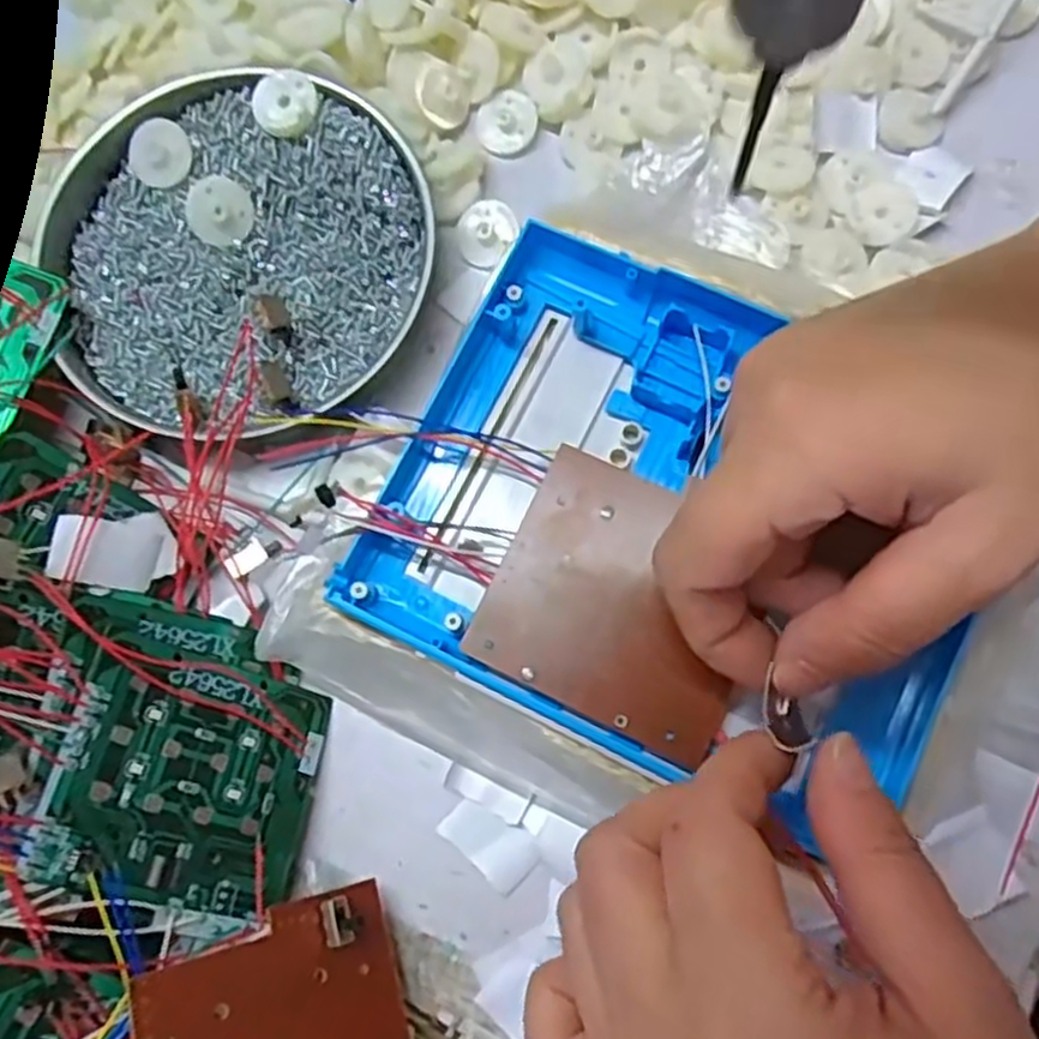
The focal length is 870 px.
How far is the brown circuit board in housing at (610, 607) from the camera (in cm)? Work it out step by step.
Edges: (487, 586), (728, 708)
Actual size ≈ 7.6 cm
Size in pixels = √((728 - 487)² + (708 - 586)²) = 270 px
Distance = focal length · actual size / size in pixels = 870 · 7.6 / 270 = 24.5 cm
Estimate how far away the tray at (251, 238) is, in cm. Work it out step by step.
Edges: (33, 251), (436, 251)
Actual size ≈ 14.1 cm
Size in pixels = 436 - 33 = 403 px
Distance = focal length · actual size / size in pixels = 870 · 14.1 / 403 = 30.4 cm
